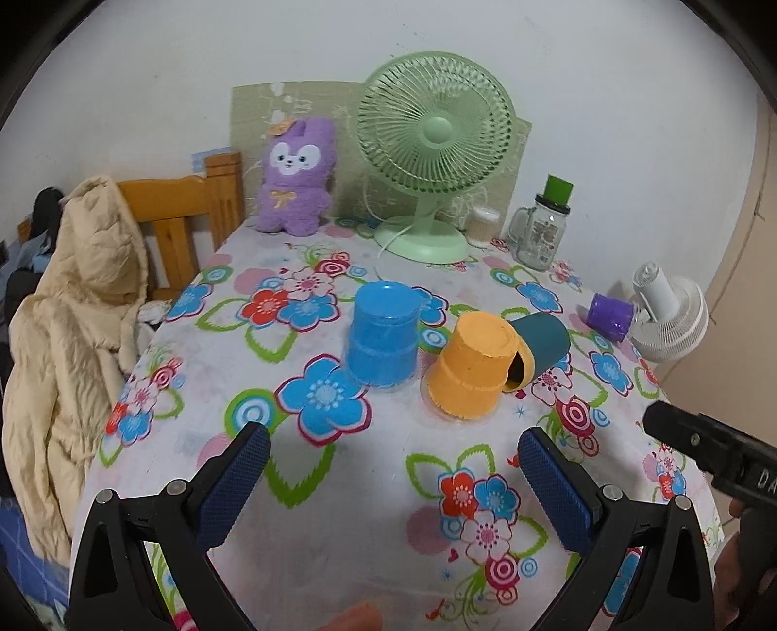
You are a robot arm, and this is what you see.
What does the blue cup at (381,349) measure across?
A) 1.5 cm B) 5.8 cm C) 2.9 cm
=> B
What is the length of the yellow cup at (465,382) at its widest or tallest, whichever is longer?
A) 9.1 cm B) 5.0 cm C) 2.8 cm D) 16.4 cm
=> A
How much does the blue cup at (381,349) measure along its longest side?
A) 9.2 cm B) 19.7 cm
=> A
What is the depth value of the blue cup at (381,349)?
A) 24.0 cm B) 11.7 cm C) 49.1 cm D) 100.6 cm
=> A
